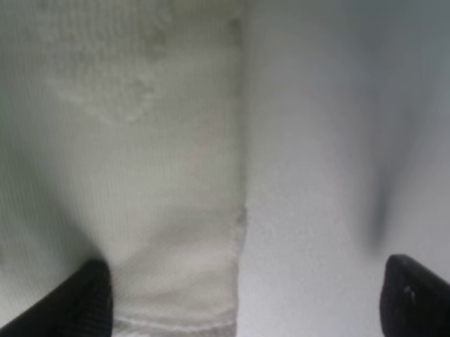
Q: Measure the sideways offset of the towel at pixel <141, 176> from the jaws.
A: left by 27 millimetres
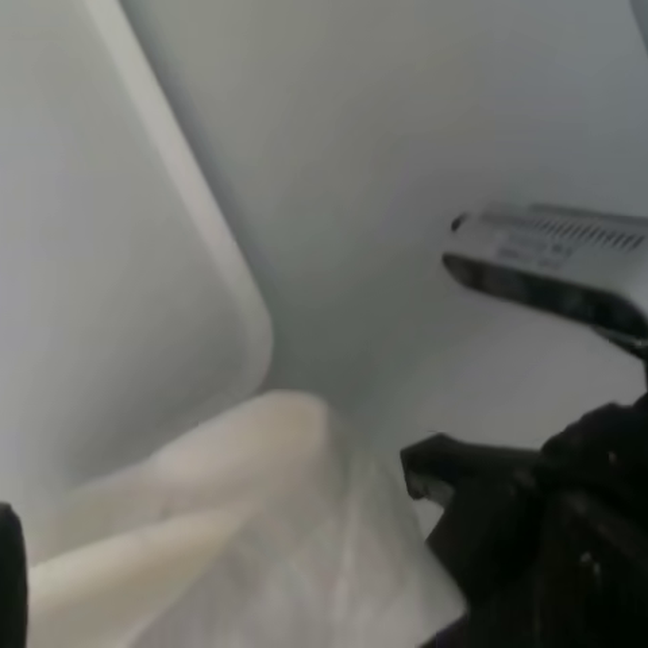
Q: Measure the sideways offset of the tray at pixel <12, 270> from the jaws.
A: left by 90 millimetres
